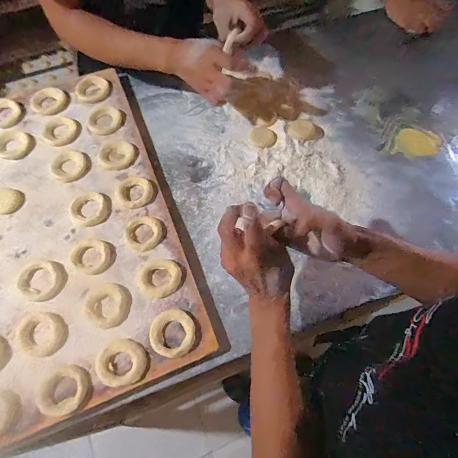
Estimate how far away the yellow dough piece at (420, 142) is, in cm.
61.9
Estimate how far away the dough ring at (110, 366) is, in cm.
44.3
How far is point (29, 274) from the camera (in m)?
0.490
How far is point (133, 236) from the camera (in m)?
0.524
